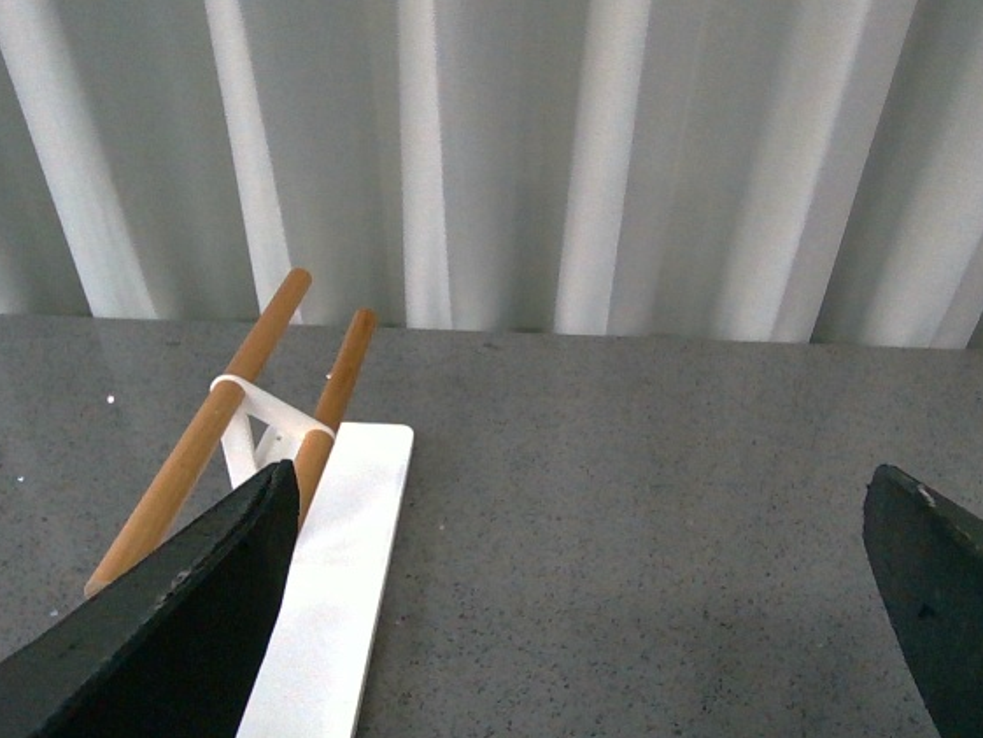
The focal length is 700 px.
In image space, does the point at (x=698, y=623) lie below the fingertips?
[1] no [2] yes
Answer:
2
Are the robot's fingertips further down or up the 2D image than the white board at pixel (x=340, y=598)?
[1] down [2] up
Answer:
2
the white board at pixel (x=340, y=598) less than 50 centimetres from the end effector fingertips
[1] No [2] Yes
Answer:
2
